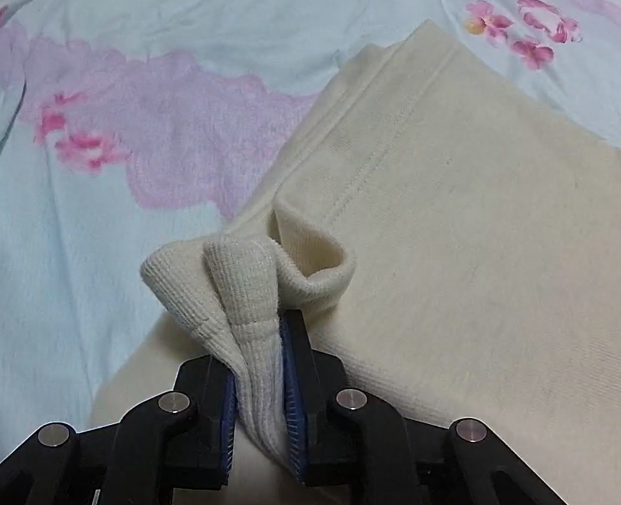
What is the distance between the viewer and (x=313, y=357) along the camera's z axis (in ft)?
0.326

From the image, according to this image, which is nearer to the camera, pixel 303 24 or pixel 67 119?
pixel 67 119

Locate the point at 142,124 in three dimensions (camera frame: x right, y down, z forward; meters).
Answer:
(-0.108, -0.083, 0.232)

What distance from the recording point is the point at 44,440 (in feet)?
0.196

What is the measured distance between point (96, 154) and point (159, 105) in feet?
0.202

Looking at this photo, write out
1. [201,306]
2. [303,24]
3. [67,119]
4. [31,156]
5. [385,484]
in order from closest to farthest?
[385,484]
[201,306]
[31,156]
[67,119]
[303,24]

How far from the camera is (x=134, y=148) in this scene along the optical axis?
0.219 meters

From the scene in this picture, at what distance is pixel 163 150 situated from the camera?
0.220m

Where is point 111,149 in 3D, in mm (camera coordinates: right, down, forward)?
(-121, -63, 215)

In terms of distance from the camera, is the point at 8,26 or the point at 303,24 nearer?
the point at 303,24

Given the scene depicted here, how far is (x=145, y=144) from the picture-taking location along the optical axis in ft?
0.727

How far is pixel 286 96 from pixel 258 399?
0.685ft

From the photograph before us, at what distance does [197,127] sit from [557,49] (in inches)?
11.81

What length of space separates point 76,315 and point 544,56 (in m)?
0.368

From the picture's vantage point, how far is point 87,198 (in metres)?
0.185

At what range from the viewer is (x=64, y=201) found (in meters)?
0.176

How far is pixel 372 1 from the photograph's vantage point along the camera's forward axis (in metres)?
0.287
